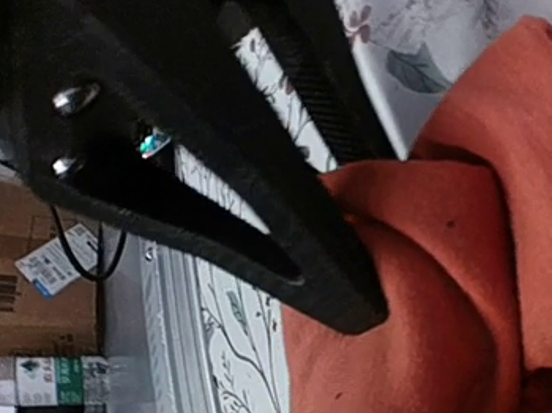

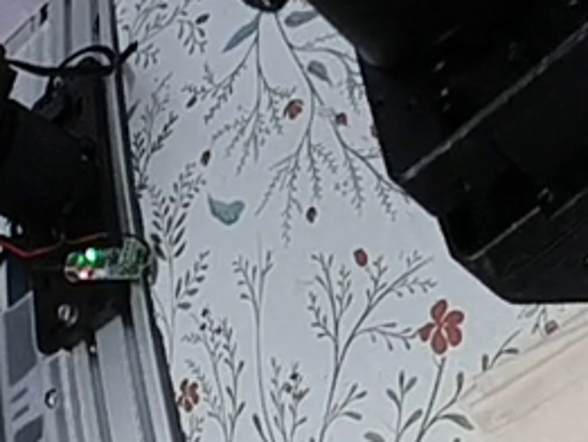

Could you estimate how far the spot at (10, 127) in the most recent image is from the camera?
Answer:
I'd estimate 40.3cm.
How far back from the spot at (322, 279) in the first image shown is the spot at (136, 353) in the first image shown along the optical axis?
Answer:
I'd say 36.0cm.
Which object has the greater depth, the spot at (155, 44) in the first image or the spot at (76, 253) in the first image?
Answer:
The spot at (76, 253) in the first image is deeper.
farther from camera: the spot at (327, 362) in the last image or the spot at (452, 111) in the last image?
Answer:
The spot at (327, 362) in the last image is more distant.
